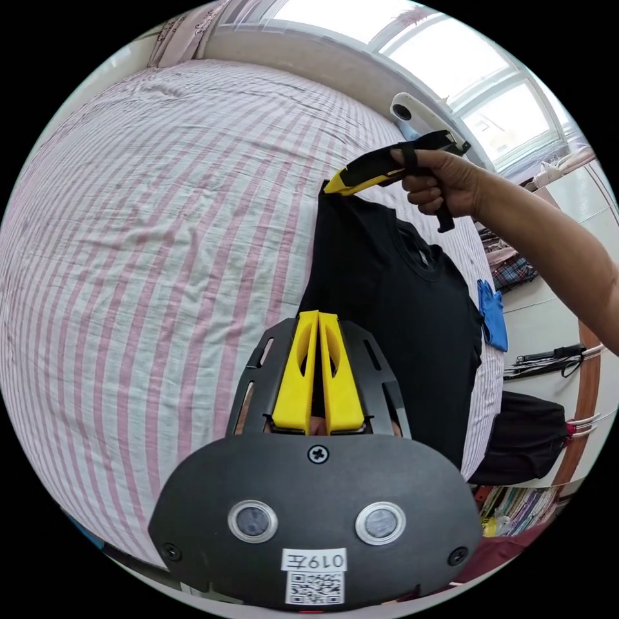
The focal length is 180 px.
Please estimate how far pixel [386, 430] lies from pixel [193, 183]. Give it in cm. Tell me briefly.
The vector from pixel [386, 430] to pixel [193, 183] has a length of 33.8 centimeters.
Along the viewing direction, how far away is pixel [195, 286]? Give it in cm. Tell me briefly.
In this image, the depth of pixel [195, 286] is roughly 17.4 centimeters.
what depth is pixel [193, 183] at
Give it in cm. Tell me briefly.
The z-distance from the camera to pixel [193, 183] is 18.8 centimeters.
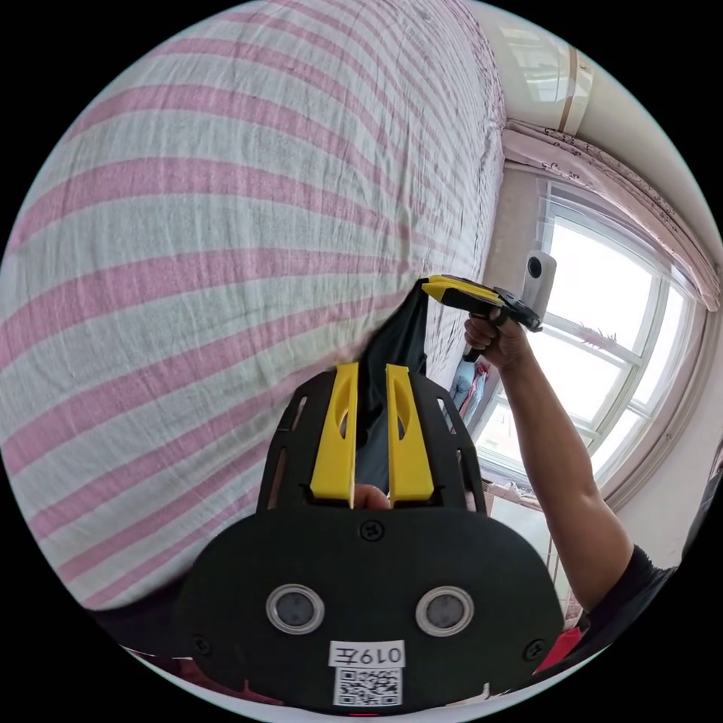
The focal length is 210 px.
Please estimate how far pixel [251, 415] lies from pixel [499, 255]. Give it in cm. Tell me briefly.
The vector from pixel [251, 415] to pixel [499, 255] has a length of 189.0 centimeters.
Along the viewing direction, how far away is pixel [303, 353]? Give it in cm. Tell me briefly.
In this image, the depth of pixel [303, 353] is roughly 13.6 centimeters.
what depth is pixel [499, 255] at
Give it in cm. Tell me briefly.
The z-distance from the camera to pixel [499, 255] is 132.6 centimeters.
